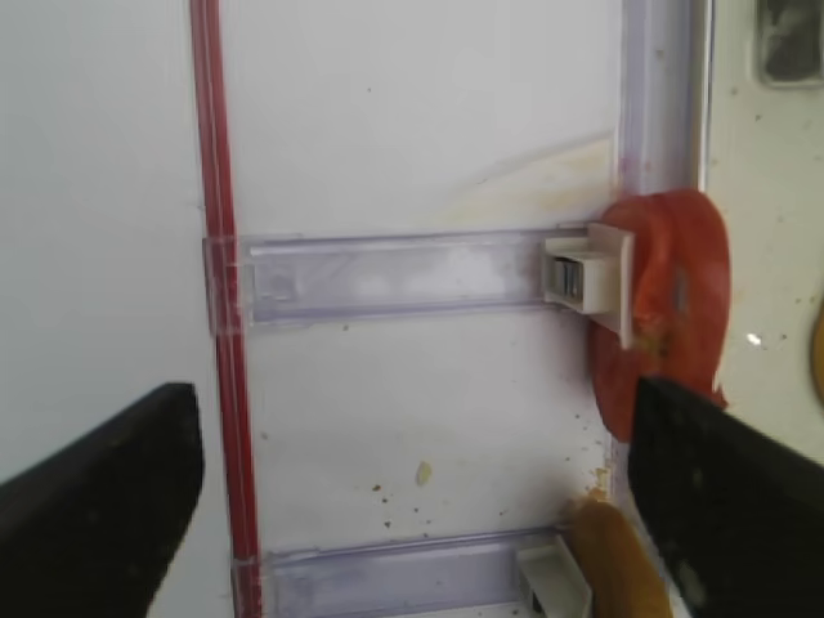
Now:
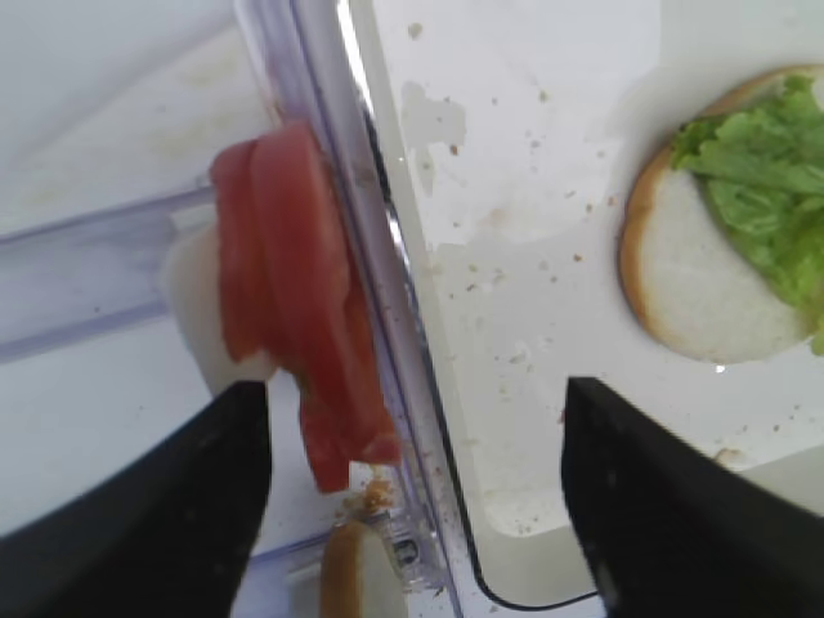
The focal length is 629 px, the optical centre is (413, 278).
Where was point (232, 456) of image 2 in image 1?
on the gripper
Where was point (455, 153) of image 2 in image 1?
hidden
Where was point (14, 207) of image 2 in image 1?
[446, 217]
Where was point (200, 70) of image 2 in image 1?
[583, 158]
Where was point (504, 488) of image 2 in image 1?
hidden
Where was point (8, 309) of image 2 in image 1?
[412, 283]
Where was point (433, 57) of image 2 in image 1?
[720, 179]
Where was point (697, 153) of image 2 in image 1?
out of view
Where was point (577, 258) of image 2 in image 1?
[780, 336]
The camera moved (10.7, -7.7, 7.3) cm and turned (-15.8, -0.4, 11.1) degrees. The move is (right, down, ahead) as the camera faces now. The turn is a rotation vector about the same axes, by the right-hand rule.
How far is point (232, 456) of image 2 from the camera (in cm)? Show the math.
Match in image 1: it moves with the camera, so can't triangulate
Depth by eye: about 9.8 cm
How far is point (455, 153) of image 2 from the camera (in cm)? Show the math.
Match in image 1: hidden, so can't triangulate
Depth by eye: about 18.0 cm
